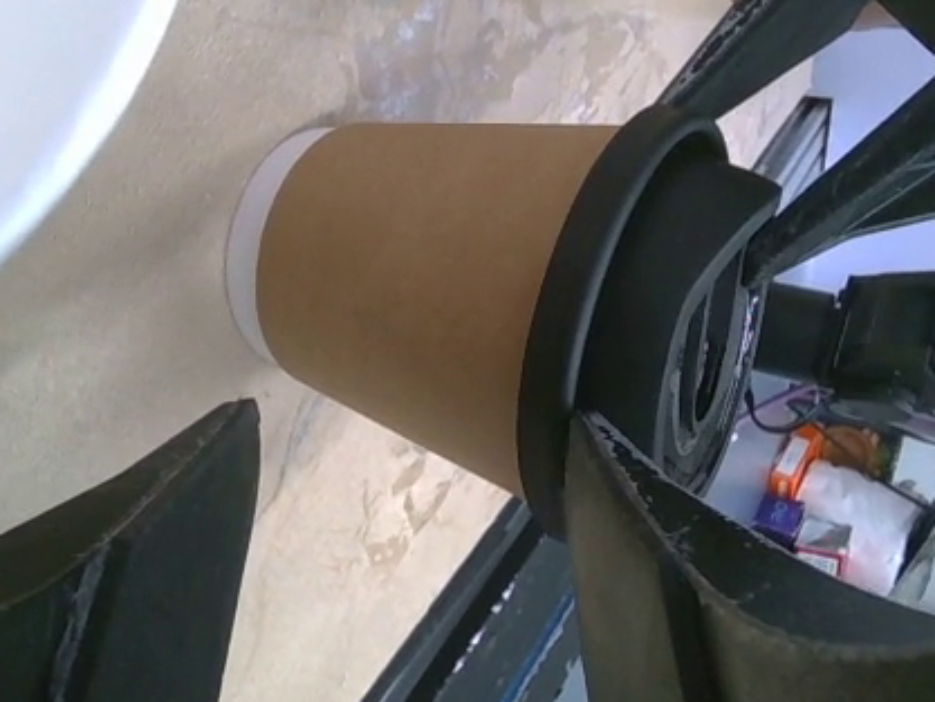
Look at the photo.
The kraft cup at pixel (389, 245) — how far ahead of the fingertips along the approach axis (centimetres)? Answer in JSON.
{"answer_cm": 4}
